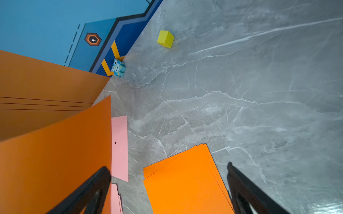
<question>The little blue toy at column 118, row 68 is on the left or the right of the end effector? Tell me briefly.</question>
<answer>Easy: left.</answer>
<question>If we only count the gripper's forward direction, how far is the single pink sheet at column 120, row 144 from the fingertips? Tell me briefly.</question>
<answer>0.275m more.</answer>
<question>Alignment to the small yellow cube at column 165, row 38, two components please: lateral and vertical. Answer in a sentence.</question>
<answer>You'd go 0.008m left and 0.091m up.</answer>
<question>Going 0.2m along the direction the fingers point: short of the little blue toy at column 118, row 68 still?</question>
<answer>Yes</answer>
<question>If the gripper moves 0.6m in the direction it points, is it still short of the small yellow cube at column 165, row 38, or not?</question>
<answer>No</answer>
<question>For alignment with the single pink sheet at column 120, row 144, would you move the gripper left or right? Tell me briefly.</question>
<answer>Going by the photo, left.</answer>
